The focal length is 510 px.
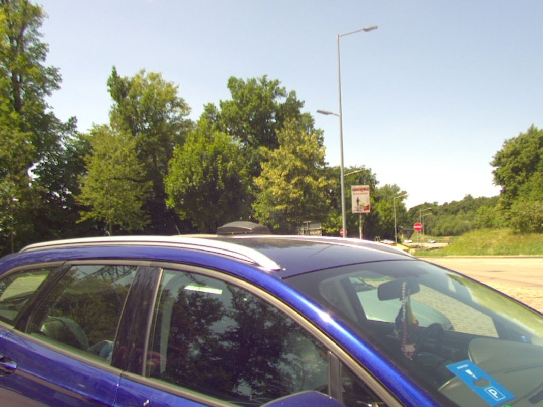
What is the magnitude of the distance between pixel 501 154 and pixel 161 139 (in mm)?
33195

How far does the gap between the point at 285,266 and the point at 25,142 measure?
32105 millimetres

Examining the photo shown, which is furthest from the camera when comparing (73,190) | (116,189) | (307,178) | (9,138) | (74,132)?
(74,132)

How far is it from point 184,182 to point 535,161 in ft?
105

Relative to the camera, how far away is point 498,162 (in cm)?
5008

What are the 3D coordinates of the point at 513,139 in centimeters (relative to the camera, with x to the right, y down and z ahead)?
(2379, -602, 5069)

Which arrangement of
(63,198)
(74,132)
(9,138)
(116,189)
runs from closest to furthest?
(9,138) → (116,189) → (63,198) → (74,132)

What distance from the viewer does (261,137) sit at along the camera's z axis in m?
72.3

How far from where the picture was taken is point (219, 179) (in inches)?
1360

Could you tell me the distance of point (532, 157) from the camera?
46362 millimetres

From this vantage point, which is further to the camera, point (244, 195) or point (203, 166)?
point (244, 195)

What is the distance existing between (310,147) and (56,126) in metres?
27.6

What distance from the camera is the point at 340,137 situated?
27.5 m

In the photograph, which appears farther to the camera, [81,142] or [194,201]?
[81,142]

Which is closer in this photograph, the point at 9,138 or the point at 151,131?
the point at 9,138

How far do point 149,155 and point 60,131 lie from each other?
765 cm

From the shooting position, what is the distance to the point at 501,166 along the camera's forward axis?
166ft

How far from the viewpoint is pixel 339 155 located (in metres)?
27.1

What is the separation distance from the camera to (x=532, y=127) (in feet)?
160

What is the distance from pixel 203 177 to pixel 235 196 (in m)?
3.10

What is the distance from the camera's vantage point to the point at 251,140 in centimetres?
7313

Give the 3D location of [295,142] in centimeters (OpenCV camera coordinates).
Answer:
(121, -297, 2555)

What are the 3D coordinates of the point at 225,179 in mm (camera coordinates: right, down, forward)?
(-3172, -1590, 35025)
